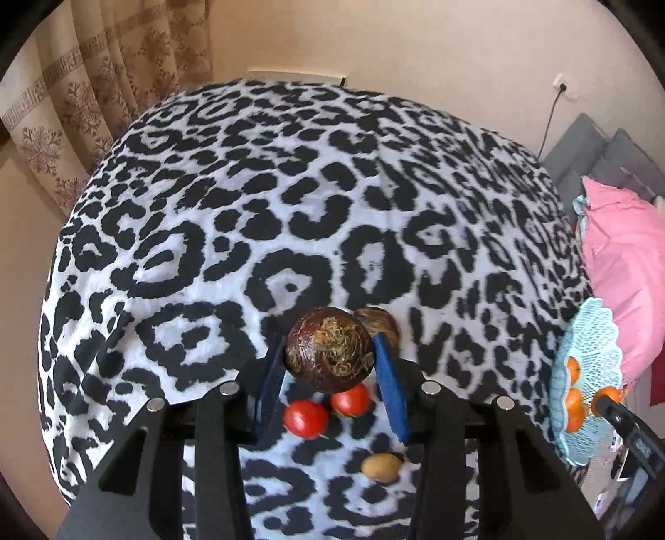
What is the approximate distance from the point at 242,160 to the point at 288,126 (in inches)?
2.93

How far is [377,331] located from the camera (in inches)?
6.88

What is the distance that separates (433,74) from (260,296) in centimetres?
109.3

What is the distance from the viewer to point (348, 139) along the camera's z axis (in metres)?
0.27

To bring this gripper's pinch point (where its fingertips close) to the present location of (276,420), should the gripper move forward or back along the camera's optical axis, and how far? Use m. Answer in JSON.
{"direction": "forward", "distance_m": 0.033}

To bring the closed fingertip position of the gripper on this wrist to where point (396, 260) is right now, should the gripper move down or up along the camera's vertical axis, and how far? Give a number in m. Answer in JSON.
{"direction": "up", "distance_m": 0.047}

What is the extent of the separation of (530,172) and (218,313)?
0.52 m

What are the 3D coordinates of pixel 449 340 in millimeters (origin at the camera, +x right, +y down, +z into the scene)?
(106, 59, 205)

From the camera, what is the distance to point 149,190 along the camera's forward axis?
0.20 metres

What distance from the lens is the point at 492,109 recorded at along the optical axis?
790mm

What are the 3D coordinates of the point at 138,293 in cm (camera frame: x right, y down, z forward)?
(-15.6, 1.5, 16.6)

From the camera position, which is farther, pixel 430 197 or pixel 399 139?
pixel 399 139

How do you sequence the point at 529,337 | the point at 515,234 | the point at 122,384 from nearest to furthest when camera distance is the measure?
the point at 122,384, the point at 529,337, the point at 515,234

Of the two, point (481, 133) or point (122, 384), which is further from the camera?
point (481, 133)

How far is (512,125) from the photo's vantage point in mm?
821

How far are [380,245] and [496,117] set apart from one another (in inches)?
45.79

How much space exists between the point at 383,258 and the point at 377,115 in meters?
0.22

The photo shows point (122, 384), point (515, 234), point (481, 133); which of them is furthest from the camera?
point (481, 133)

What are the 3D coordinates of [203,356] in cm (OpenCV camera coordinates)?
(-9.6, 6.3, 17.1)

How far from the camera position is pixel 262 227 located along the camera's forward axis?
0.691 ft

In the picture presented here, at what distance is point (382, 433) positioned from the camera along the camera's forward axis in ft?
0.56

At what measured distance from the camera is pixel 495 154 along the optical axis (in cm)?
32.4

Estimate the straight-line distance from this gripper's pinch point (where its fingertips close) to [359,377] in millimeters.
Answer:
29

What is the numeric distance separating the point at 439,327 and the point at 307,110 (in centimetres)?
29.3

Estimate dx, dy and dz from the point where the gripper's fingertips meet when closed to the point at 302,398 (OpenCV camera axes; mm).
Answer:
(-20, 57, 43)

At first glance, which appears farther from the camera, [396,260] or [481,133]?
[481,133]

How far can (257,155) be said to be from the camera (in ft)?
0.79
